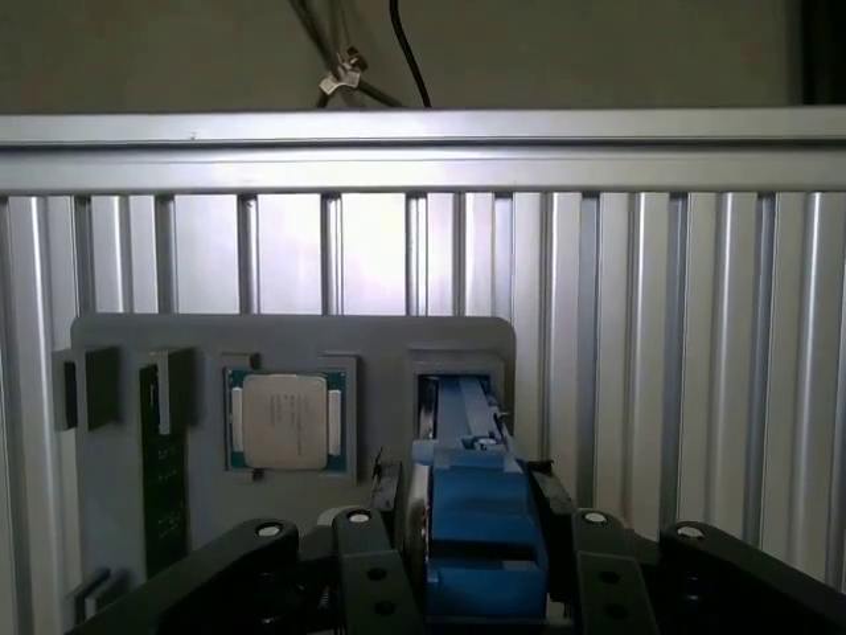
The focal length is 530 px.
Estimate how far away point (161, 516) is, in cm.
22.3
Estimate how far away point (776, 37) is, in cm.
99.9
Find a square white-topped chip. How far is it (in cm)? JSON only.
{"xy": [286, 406], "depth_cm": 22.4}
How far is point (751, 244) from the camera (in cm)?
23.9
